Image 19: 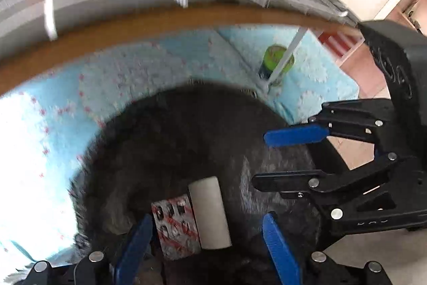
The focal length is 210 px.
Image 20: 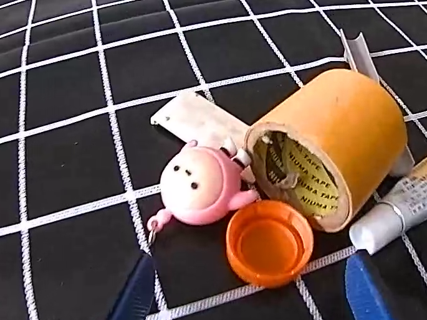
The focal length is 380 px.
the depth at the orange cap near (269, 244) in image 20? about 5.1 inches
